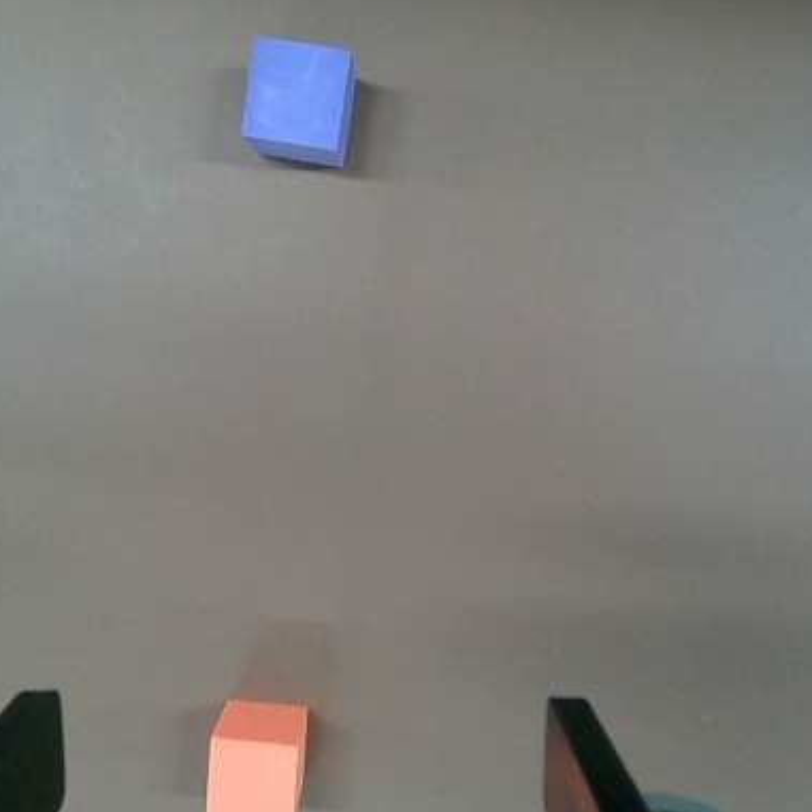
Does the right side of the frame lie nearer to the orange block at (258, 740) than the left side does?
No.

To hide the orange block at (258, 740), which half of the photo should you cover, the left or right?
Left.

